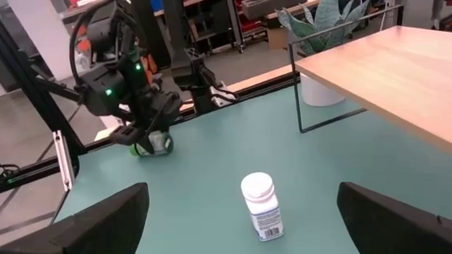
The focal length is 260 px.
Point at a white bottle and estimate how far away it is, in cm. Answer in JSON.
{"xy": [257, 182], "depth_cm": 32.1}
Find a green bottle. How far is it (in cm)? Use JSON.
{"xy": [161, 139], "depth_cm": 57.0}
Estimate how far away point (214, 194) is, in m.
0.448
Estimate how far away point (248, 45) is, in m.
4.129
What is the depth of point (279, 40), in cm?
353.0
